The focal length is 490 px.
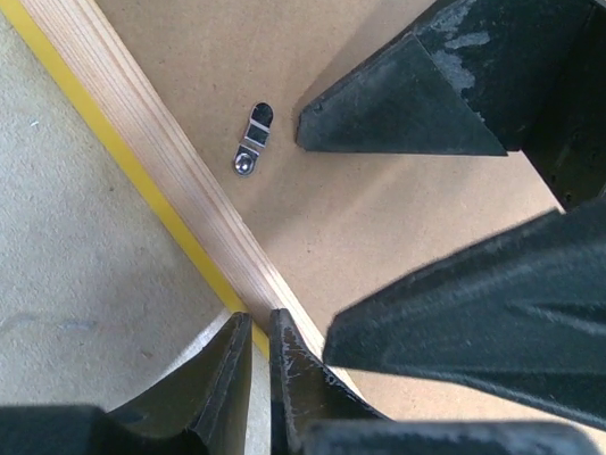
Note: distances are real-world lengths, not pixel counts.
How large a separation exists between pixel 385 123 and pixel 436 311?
0.285 ft

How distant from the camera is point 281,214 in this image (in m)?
0.167

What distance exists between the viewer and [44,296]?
0.426 feet

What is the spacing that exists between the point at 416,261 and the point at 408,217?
0.063 feet

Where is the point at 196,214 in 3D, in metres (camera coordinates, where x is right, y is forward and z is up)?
(-0.031, 0.140, 0.004)

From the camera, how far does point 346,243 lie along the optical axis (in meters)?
0.184

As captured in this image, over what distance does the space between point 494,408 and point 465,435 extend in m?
0.234

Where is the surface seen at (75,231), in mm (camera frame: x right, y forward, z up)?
(-63, 133, -1)

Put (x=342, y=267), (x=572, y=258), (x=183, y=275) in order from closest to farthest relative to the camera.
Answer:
(x=572, y=258), (x=183, y=275), (x=342, y=267)

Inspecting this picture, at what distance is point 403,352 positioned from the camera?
90 mm

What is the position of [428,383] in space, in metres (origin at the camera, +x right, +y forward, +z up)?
(0.054, 0.212, -0.068)

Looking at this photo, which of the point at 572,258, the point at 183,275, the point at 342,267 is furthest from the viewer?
the point at 342,267

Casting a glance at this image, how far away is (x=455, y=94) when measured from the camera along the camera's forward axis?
0.497ft

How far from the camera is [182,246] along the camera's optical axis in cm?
15.0

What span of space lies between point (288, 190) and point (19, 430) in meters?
0.140

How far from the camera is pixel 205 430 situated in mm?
64

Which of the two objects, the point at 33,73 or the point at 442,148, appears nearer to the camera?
the point at 33,73

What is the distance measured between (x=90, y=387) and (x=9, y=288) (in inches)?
1.45

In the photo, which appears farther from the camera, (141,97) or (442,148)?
(442,148)

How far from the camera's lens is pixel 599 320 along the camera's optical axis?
81 millimetres

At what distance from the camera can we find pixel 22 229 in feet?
0.412

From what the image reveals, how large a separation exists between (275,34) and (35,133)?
0.262 feet

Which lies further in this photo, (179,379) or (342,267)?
(342,267)
